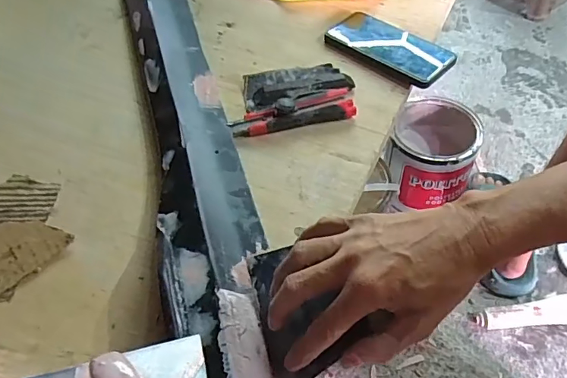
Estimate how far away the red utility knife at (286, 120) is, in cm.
51.1
